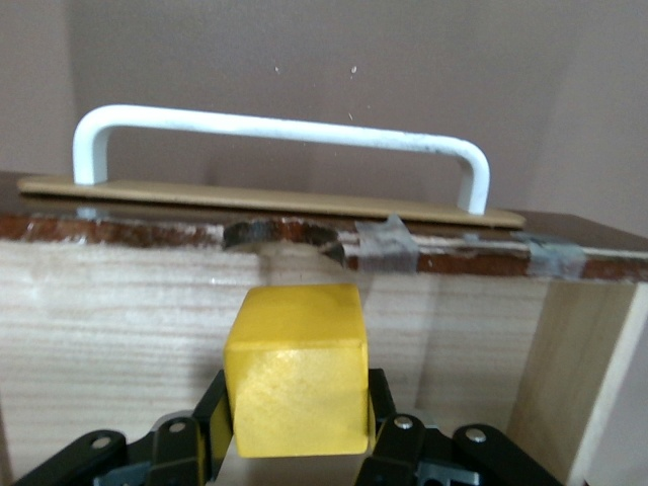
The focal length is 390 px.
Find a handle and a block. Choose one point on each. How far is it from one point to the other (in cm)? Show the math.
Handle: pixel (274, 127), depth ~ 14.5 cm
Block: pixel (295, 369), depth ~ 12.9 cm
Gap in the image plane ~ 8.5 cm
Depth gap = 14.5 - 12.9 = 1.6 cm
Total distance = sqrt(gap in the image plane**2 + depth gap**2) = sqrt(8.5**2 + 1.6**2) = 8.6 cm
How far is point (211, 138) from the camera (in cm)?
28.4
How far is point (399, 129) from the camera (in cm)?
29.6
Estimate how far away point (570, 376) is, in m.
0.198
